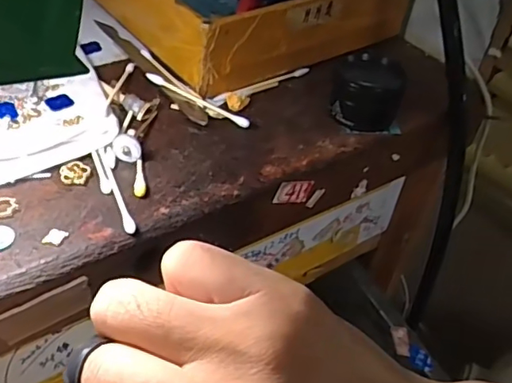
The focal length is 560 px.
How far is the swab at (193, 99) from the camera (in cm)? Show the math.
Edge pixels: (145, 74), (249, 125)
True size ≈ 6.9 cm
Size in pixels = √((249 − 145)² + (125 − 74)²) = 116 px
Distance from the camera = focal length × true size / size in pixels = 560 × 6.9 / 116 = 33.3 cm
